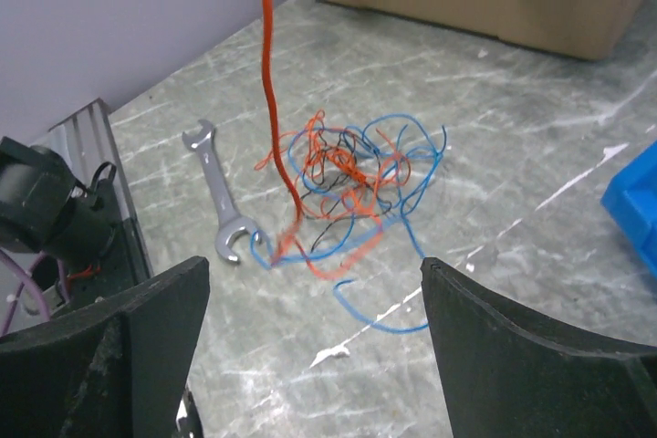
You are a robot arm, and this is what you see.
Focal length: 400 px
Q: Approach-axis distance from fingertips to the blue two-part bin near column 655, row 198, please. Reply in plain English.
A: The approach depth from the fingertips to the blue two-part bin near column 655, row 198 is about 9.2 cm.
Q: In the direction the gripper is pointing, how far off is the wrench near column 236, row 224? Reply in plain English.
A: The fingertips would come level with the wrench near column 236, row 224 after a forward move of 17.8 cm.
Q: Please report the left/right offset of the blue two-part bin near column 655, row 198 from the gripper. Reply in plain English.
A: Compared with the fingertips, the blue two-part bin near column 655, row 198 sits off to the side by 21.8 cm to the right.
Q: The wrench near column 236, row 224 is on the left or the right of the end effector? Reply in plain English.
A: Relative to the end effector, the wrench near column 236, row 224 falls on the left.
